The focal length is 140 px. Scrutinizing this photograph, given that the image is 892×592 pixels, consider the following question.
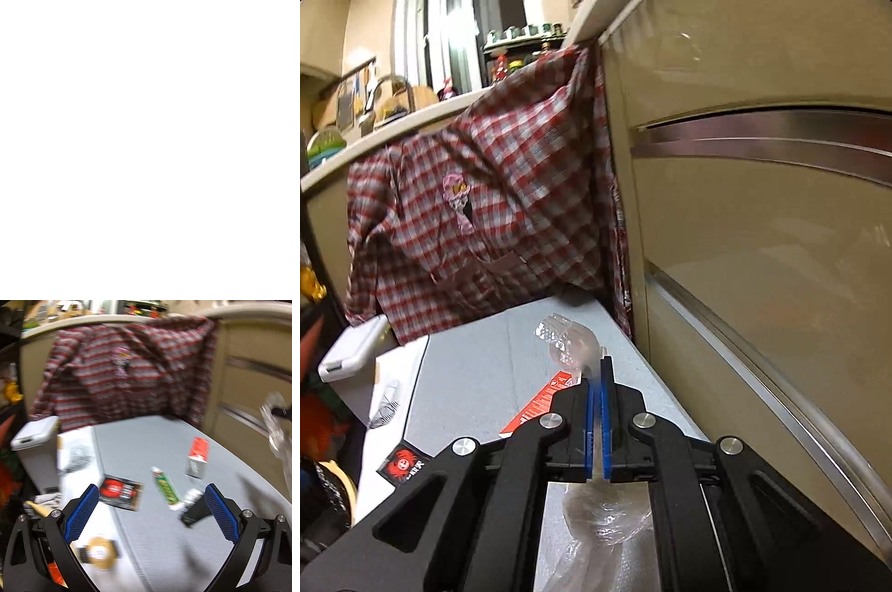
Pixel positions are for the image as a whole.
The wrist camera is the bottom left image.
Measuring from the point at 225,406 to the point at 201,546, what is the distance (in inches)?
16.95

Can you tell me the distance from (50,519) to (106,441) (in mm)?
386

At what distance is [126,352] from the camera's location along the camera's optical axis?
0.50m

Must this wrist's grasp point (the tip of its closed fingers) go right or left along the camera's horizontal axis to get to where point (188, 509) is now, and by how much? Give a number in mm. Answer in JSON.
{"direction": "right", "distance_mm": 65}

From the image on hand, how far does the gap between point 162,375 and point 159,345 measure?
0.404ft

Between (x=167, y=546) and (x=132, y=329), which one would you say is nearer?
(x=167, y=546)

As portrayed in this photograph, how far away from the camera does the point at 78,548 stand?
0.16 metres

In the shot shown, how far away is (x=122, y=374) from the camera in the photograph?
55.8 centimetres

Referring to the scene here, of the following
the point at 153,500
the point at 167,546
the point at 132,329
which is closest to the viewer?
the point at 167,546

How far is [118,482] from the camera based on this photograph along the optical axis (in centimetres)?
28.0

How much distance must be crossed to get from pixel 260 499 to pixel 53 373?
83.6 centimetres

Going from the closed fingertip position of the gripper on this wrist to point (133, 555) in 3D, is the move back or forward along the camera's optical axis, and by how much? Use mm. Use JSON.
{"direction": "forward", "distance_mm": 29}

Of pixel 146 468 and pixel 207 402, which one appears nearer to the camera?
pixel 146 468

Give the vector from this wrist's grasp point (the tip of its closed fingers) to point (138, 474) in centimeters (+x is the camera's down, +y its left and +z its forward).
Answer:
(3.0, 2.4, 18.5)

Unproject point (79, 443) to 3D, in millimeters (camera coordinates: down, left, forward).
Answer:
(-9, 215, 412)

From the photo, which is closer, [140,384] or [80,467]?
[80,467]

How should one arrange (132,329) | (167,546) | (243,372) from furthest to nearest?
(132,329) > (243,372) > (167,546)

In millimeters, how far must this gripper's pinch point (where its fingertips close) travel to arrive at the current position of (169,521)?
133

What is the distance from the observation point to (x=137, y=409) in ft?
2.08

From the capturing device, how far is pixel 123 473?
31.4cm

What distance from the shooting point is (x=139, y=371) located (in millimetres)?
519

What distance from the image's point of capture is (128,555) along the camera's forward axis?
0.16 m

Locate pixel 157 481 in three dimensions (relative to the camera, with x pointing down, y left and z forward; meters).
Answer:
(0.076, -0.025, 0.289)

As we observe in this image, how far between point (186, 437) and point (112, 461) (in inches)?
10.67

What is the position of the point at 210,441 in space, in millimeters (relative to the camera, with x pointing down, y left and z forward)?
(-17, -227, 454)

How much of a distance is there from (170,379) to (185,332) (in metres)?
0.22

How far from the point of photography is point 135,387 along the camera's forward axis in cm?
56.4
